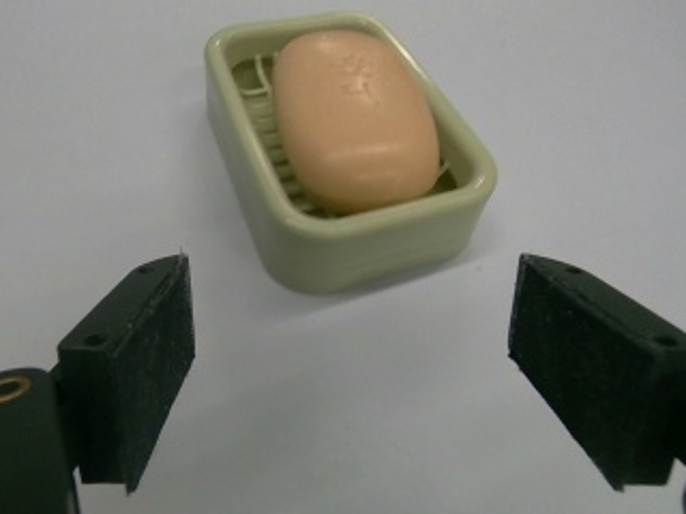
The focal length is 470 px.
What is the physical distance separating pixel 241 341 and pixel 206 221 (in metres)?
0.05

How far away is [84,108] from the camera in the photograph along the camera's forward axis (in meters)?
0.20

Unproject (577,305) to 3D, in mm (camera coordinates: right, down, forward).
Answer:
(41, 8, 85)

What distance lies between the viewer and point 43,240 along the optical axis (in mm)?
163

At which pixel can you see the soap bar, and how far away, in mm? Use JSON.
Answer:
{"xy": [356, 121], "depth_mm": 159}

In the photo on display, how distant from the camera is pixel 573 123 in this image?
9.45 inches

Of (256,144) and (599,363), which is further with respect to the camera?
(256,144)

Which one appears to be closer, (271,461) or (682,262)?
(271,461)

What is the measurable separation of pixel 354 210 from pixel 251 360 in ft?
0.20

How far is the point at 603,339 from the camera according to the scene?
0.08 meters

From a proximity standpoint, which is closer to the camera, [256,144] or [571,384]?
[571,384]

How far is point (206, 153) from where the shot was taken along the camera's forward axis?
19.8 cm

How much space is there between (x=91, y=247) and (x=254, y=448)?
0.09 meters

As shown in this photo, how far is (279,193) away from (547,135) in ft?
0.49

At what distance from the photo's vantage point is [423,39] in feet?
0.88

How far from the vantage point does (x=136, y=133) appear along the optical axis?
0.20m

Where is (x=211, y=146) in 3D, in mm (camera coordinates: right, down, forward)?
(-58, -49, 201)

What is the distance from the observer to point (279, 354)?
5.93 inches
